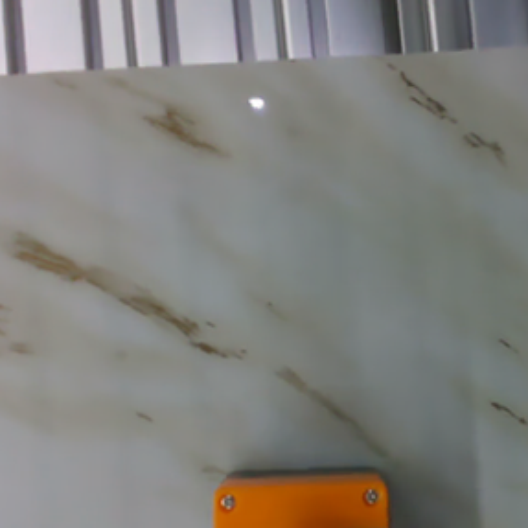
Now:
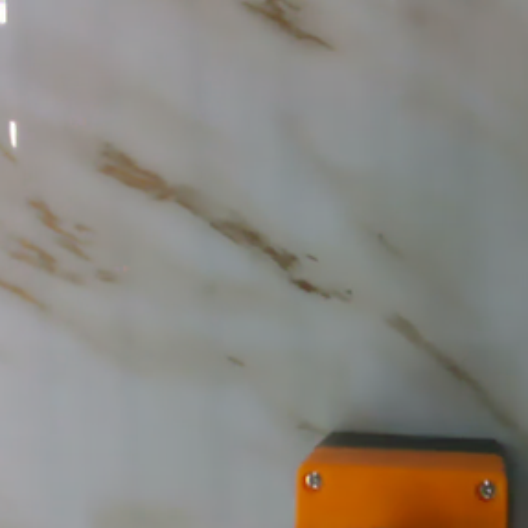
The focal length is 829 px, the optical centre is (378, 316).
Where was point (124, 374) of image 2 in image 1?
[40, 435]
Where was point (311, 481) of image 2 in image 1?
[226, 502]
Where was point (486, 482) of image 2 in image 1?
[370, 491]
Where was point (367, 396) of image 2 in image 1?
[261, 438]
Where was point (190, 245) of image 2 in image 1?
[101, 317]
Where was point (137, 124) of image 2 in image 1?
[51, 215]
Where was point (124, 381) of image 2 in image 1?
[40, 441]
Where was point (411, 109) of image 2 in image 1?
[289, 201]
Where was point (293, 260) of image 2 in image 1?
[194, 327]
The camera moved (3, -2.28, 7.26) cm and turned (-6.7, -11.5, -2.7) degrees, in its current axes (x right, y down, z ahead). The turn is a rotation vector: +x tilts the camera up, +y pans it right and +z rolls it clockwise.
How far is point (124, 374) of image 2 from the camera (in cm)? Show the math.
Match in image 1: (40, 435)
Lens distortion: small
Without the rotation = (40, 435) rotated by (6.7, 11.5, 2.7) degrees = (221, 322)
Disparity in x = 221 - 124 = 97 px
Pixels from centre = 221 - 378 = -157 px
Depth = (focal length * move right - pixels from centre * move ahead) / disparity = (829 * 3 - (-157) * 7.26) / 97 = (2487 - (-1139.82)) / 97 = 3626.82 / 97 = 37.4 cm
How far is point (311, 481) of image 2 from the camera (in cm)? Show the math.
Match in image 1: (226, 502)
Lens distortion: small
Without the rotation = (226, 502) rotated by (6.7, 11.5, 2.7) degrees = (389, 397)
Disparity in y = 397 - 481 = -84 px
Pixels from centre = 397 - 316 = 81 px
Depth = (focal length * move down - pixels from centre * move ahead) / disparity = (829 * (-2.28) - 81 * 7.26) / (-84) = (-1890.12 - 588.06) / (-84) = -2478.18 / (-84) = 29.5 cm
